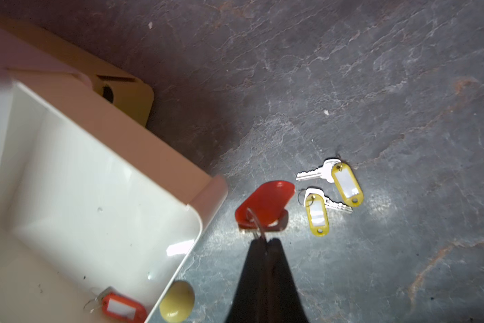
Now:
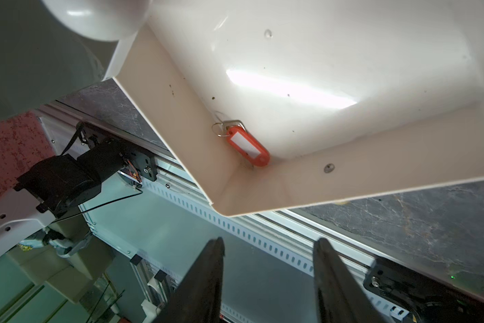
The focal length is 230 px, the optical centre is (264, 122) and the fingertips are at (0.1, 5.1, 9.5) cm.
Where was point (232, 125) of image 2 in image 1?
[105, 294]
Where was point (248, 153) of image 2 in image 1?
[127, 316]
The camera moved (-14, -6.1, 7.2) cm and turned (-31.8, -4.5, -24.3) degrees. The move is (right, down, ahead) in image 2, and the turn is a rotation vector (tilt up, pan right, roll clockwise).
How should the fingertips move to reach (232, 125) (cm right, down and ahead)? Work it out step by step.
Match in image 1: (105, 294)
Lens distortion: small
With the camera's turn undone = (105, 294) rotated by (31.8, 4.5, 24.3) degrees = (128, 83)
Disparity in x = 128 − 232 = -104 px
Pixels from centre = 128 − 264 = -136 px
Depth = (focal length × move right − pixels from centre × move ahead) ÷ disparity = (230 × (-14) − (-136) × 7.2) ÷ (-104) = (-3220 − (-979.2)) ÷ (-104) = -2240.8 ÷ (-104) = 21.5 cm
Right of the camera = (x − centre x) × depth ÷ focal length = (232 − 264) × 21.5 ÷ 230 = -3.0 cm
Down from the camera = (y − centre y) × depth ÷ focal length = (125 − 122) × 21.5 ÷ 230 = 0.3 cm
From the fingertips = (right, down, depth) − fingertips = (-3.0, 0.3, 21.5) − (0.1, 5.1, 9.5) = (-3.1, -4.8, 12.0) cm
If I closed now, would that point be between the fingertips? no
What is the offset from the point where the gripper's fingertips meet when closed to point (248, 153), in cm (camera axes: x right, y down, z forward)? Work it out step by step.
Match in image 1: (127, 316)
Lens distortion: small
With the camera's turn undone = (127, 316) rotated by (31.8, 4.5, 24.3) degrees = (143, 105)
Disparity in x = 143 − 248 = -105 px
Pixels from centre = 143 − 264 = -121 px
Depth = (focal length × move right − pixels from centre × move ahead) ÷ disparity = (230 × (-14) − (-121) × 7.2) ÷ (-105) = (-3220 − (-871.2)) ÷ (-105) = -2348.8 ÷ (-105) = 22.4 cm
Right of the camera ≈ -1.5 cm
Down from the camera ≈ 2.8 cm
From the fingertips = (right, down, depth) − fingertips = (-1.5, 2.8, 22.4) − (0.1, 5.1, 9.5) = (-1.6, -2.3, 12.9) cm
If I closed now, would that point be between the fingertips? no
